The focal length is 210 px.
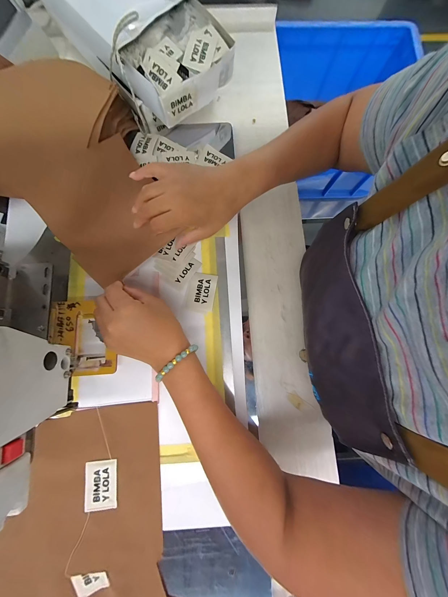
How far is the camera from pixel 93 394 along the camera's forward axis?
305 mm

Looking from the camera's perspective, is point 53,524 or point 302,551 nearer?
point 302,551

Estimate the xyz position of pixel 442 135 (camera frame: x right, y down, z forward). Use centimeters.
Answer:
(17.1, -12.8, 16.2)

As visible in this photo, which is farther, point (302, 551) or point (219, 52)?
point (219, 52)

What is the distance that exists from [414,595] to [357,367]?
146 mm

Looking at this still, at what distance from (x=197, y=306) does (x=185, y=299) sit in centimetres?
2.3

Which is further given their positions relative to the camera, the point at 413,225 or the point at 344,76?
the point at 344,76

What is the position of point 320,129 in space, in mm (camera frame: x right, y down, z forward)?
(134, -235, 287)

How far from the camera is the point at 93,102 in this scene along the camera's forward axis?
30.3 cm

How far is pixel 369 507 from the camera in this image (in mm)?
183

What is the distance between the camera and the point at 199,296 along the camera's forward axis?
327 millimetres

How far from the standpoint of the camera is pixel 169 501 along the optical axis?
287 millimetres

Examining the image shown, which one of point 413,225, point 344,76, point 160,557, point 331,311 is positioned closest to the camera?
point 413,225

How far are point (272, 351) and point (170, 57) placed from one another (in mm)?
481

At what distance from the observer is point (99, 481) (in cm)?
27.8

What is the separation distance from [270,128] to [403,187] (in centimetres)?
33.5

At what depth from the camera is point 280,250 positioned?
367 mm

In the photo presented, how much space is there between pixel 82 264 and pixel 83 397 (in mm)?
196

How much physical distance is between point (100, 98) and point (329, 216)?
2.054ft

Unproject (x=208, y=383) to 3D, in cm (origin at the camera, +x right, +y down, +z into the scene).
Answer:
(-1.9, 10.3, 24.9)

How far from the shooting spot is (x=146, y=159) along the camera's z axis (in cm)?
36.5

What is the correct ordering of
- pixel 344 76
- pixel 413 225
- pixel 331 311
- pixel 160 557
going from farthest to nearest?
1. pixel 344 76
2. pixel 160 557
3. pixel 331 311
4. pixel 413 225

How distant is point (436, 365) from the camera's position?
15.5cm
